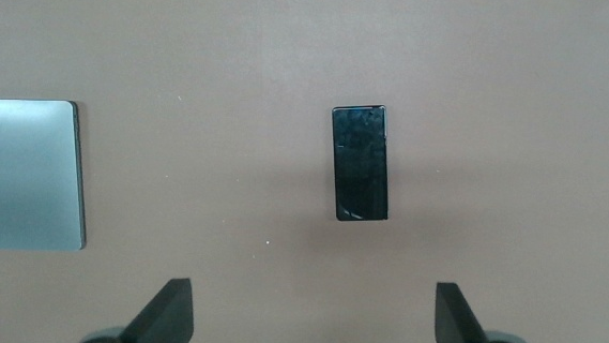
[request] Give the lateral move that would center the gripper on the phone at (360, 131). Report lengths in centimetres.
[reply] Right: 3.5 cm
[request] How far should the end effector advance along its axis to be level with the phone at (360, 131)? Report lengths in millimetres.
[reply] About 399 mm
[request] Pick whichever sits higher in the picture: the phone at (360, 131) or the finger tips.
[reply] The phone at (360, 131)
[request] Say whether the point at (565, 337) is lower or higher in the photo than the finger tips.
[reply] Lower
